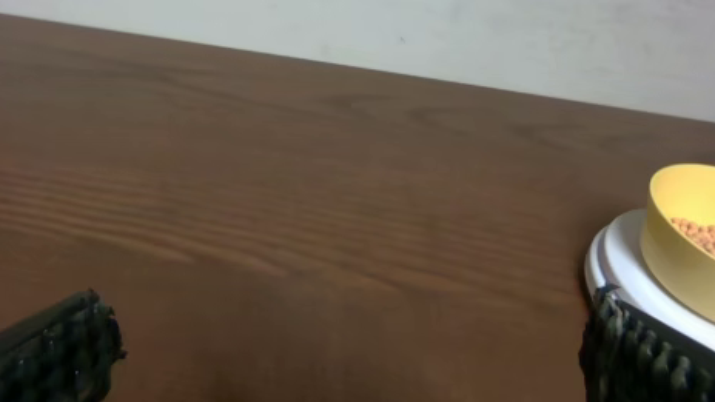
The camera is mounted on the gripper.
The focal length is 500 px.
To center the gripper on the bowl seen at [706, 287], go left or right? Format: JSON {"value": "right"}
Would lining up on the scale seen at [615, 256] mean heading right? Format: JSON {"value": true}
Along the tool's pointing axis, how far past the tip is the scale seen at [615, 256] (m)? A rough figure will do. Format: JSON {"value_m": 0.18}
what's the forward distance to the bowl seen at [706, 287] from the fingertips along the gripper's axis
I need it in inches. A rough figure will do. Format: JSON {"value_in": 5}
